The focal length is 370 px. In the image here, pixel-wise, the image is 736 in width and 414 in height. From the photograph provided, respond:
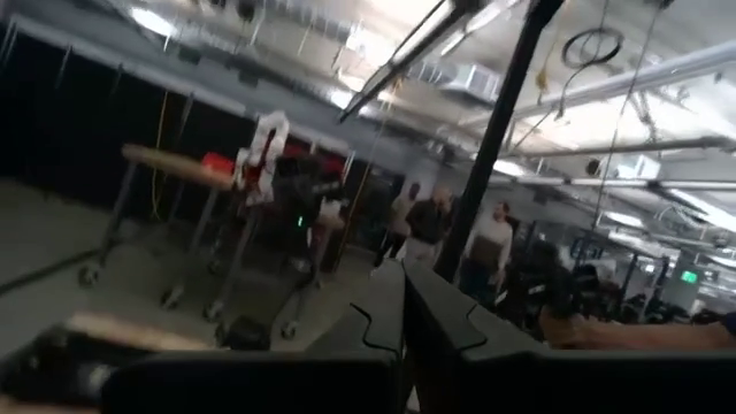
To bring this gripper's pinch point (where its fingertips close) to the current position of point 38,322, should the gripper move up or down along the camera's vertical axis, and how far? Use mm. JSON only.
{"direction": "down", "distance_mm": 604}

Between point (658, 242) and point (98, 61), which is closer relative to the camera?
point (98, 61)

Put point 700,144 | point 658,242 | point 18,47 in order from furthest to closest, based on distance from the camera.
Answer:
point 658,242
point 18,47
point 700,144

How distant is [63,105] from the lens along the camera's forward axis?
3939 mm

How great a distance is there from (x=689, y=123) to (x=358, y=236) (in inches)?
140.99

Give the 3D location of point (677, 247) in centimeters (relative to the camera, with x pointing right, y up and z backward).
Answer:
(365.7, -44.5, -437.6)

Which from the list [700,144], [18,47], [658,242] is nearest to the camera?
[700,144]

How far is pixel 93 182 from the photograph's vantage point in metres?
4.054

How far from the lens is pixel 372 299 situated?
0.255 feet

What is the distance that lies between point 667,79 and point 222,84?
429.9 cm

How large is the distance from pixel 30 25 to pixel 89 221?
2.147 m

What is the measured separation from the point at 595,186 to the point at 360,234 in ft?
9.834

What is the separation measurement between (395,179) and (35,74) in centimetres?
413.8

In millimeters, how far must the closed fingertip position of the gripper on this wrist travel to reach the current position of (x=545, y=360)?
73

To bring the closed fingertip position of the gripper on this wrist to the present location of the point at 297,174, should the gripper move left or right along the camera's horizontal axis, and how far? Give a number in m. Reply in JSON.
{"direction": "left", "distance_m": 0.148}

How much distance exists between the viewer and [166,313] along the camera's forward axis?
2.626 metres

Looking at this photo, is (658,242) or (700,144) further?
(658,242)

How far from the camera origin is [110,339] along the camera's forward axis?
778 mm

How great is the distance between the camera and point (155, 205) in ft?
11.793

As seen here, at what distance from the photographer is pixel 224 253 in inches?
142.13

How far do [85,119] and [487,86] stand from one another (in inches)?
171.69

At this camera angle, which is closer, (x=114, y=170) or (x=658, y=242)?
(x=114, y=170)

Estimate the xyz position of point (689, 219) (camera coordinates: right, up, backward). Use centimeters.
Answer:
(376.8, -10.3, -434.5)

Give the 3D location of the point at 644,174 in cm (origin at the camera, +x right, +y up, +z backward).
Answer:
(307.7, 40.6, -413.4)

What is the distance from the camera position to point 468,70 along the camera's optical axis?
3963mm

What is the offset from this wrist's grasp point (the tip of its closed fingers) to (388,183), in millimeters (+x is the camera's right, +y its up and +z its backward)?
(228, 379, -4878)

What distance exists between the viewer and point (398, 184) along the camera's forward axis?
197.51 inches
